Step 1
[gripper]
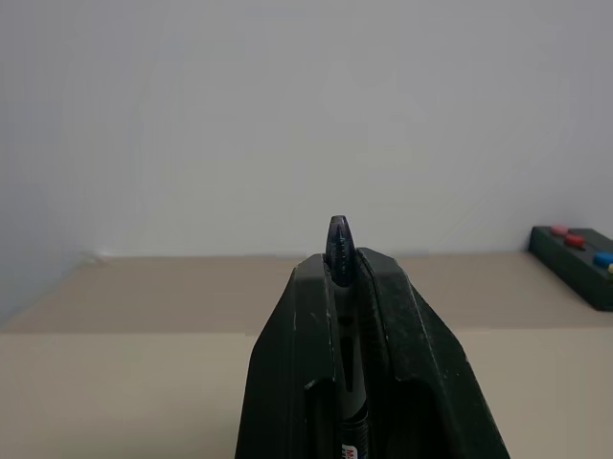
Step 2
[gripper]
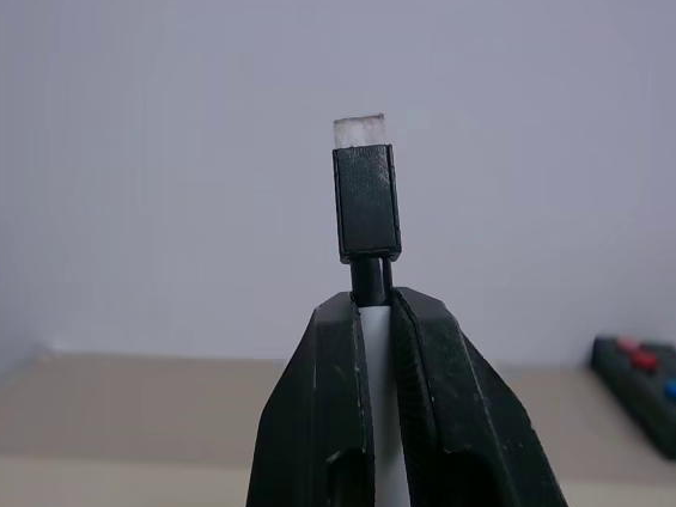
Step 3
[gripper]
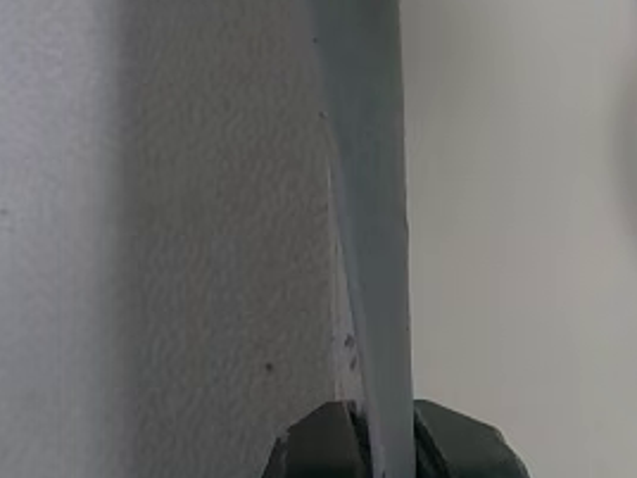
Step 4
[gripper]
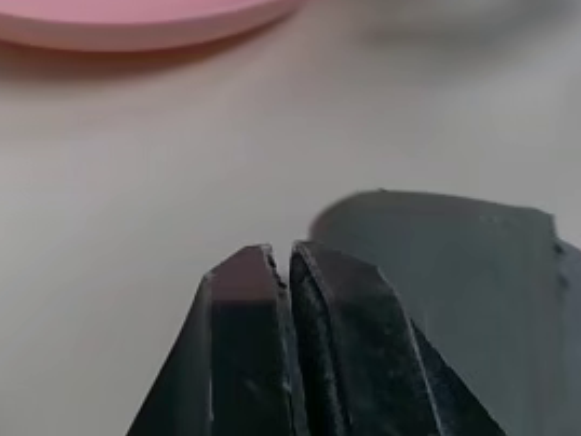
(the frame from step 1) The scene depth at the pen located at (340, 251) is 9.0 cm.
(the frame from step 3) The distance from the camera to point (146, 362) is 10.3 cm.
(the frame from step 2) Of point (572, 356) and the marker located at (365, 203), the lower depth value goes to the marker located at (365, 203).
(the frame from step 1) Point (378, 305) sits 6.9 cm from the camera.
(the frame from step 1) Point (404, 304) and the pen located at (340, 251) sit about 2.5 cm from each other.
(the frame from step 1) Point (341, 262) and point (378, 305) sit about 2.2 cm from each other.
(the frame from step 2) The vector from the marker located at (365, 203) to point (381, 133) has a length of 1.7 cm.
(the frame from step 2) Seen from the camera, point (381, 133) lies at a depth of 10.5 cm.
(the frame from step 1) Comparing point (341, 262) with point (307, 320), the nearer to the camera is point (307, 320).
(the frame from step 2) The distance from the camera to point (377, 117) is 10.7 cm.
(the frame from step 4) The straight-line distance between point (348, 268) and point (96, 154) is 15.7 cm.
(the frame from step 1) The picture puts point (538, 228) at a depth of 54.0 cm.
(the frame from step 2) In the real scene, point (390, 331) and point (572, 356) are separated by 53.9 cm, point to point.
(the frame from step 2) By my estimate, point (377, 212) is 10.0 cm from the camera.
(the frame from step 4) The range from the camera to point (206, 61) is 25.7 cm.
